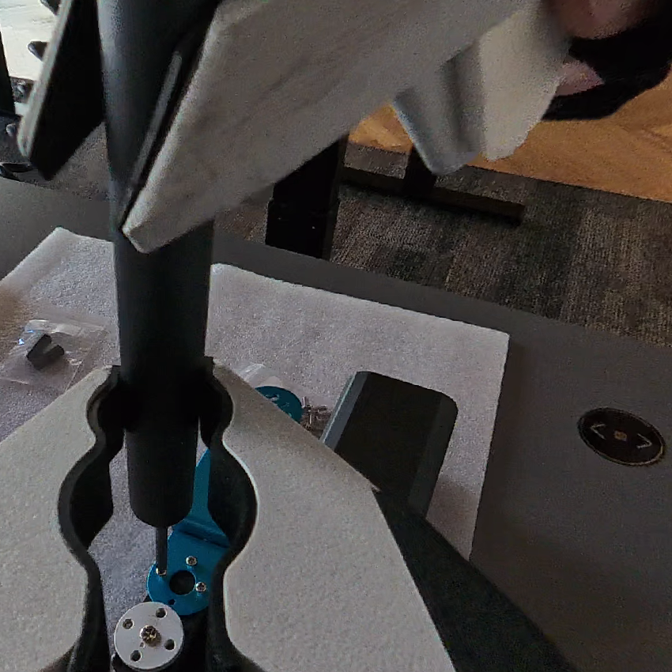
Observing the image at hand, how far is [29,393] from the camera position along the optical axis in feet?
0.95

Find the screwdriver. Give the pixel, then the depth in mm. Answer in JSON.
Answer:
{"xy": [156, 75], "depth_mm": 80}

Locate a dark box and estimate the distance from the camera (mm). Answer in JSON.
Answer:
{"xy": [394, 432], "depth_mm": 250}

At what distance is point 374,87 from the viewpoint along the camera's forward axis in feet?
0.27

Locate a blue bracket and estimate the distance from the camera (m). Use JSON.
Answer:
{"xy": [193, 548], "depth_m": 0.189}

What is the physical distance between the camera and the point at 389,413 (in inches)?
10.09

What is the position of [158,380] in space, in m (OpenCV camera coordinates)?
(-0.033, 0.009, 0.114)

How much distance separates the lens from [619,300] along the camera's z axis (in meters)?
1.70

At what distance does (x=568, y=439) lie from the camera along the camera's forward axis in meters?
0.32

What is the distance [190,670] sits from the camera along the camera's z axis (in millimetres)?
170

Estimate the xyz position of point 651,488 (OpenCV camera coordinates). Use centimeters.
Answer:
(12.7, 6.9, 30.9)

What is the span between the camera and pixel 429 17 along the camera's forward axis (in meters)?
0.08

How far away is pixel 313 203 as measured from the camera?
2.750 ft
